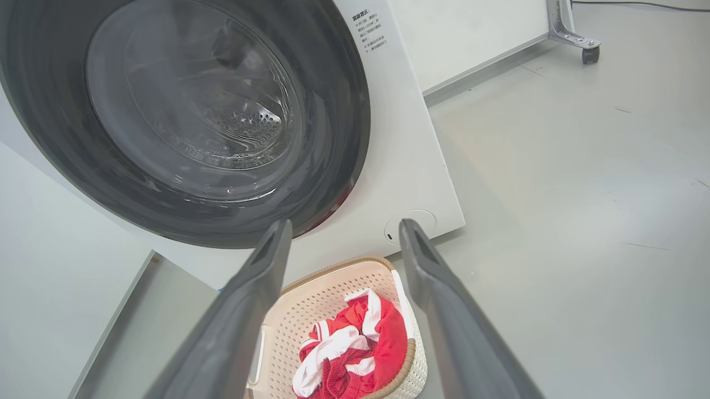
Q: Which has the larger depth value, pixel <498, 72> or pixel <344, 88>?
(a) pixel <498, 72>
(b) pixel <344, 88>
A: a
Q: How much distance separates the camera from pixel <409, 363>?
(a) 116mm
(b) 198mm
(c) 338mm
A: c
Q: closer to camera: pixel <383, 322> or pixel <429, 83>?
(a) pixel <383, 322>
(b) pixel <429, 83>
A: a
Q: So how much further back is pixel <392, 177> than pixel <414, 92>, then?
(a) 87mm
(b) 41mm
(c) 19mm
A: a
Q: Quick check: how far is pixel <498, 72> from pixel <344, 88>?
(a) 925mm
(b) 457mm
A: a
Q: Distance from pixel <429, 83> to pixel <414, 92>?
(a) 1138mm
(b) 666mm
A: b
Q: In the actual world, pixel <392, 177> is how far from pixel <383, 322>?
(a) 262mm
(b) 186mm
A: a
